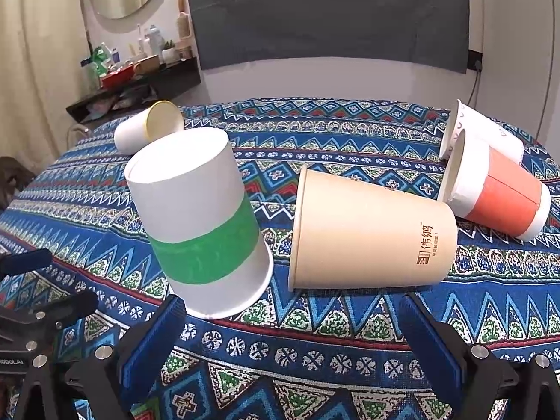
Identify the one closer to the camera: the brown paper cup at column 358, row 234 or the orange-white cup at column 487, row 190. Answer: The nearer one is the brown paper cup.
Find the true width of the brown paper cup at column 358, row 234. Answer: I'd estimate 5.3 cm.
need distance the brown paper cup at column 358, row 234 to the orange-white cup at column 487, row 190 Answer: Estimated: 11.5 cm.
